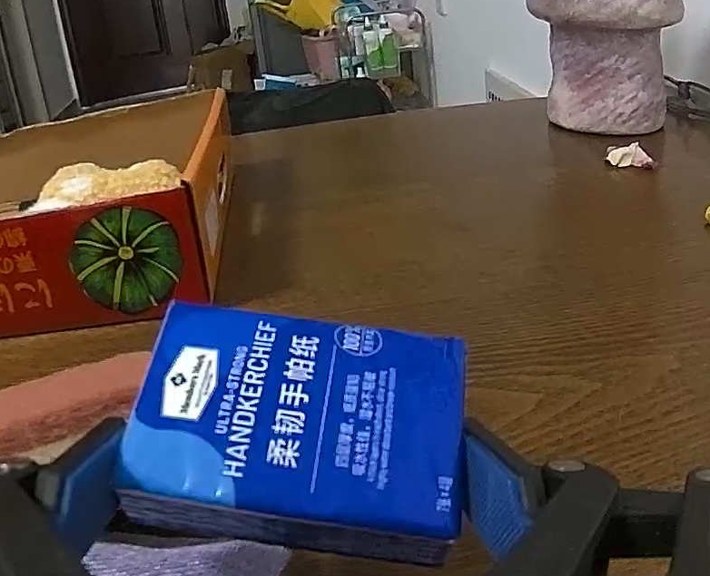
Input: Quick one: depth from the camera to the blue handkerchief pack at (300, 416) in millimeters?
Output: 130 millimetres
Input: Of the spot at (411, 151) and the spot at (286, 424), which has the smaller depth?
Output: the spot at (286, 424)
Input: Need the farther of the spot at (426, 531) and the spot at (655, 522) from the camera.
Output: the spot at (426, 531)
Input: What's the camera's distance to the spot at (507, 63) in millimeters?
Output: 1364 millimetres
